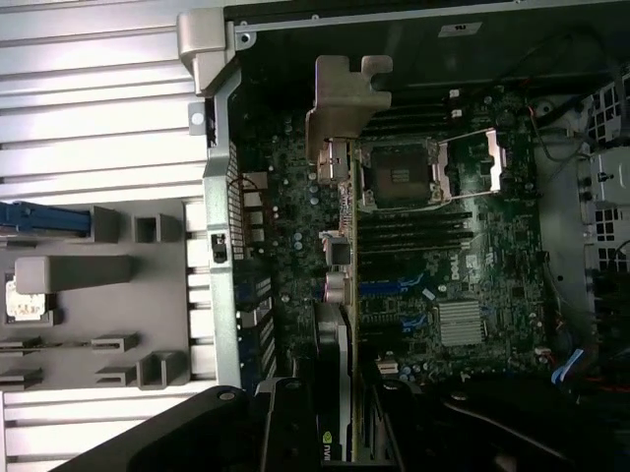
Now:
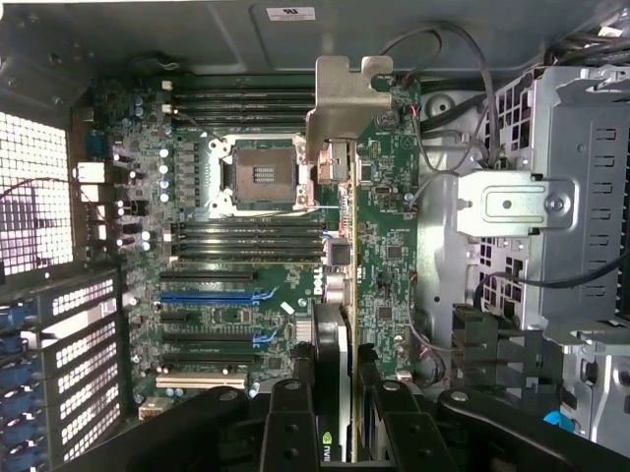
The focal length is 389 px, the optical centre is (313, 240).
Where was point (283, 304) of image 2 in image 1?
[424, 291]
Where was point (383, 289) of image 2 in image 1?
[514, 270]
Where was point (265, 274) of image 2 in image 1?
[406, 265]
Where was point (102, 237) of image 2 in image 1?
[261, 239]
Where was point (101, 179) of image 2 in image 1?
[265, 186]
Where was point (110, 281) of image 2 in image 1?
[269, 279]
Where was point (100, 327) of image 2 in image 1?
[269, 320]
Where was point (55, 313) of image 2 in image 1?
[257, 296]
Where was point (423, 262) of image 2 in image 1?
[547, 243]
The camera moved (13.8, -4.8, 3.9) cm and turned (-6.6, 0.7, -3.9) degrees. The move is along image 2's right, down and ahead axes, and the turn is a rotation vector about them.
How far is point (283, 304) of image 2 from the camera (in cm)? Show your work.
Match in image 1: (424, 291)
Lens distortion: small
Corrected for the turn = (424, 291) rotated by (6.6, -0.7, 3.9) degrees = (416, 253)
Shift in x = 416 − 283 = 133 px
Pixels from centre = 416 − 313 = 103 px
Depth = (focal length × move right − pixels from centre × move ahead) ÷ shift = (389 × 13.8 − 103 × 3.9) ÷ 133 = (5368.2 − 401.7) ÷ 133 = 4966.5 ÷ 133 = 37.3 cm
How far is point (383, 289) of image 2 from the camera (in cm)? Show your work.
Match in image 1: (514, 270)
Lens distortion: small
Corrected for the turn = (514, 270) rotated by (6.6, -0.7, 3.9) degrees = (506, 238)
Shift in x = 506 − 383 = 123 px
Pixels from centre = 506 − 313 = 193 px
Depth = (focal length × move right − pixels from centre × move ahead) ÷ shift = (389 × 13.8 − 193 × 3.9) ÷ 123 = (5368.2 − 752.7) ÷ 123 = 4615.5 ÷ 123 = 37.5 cm
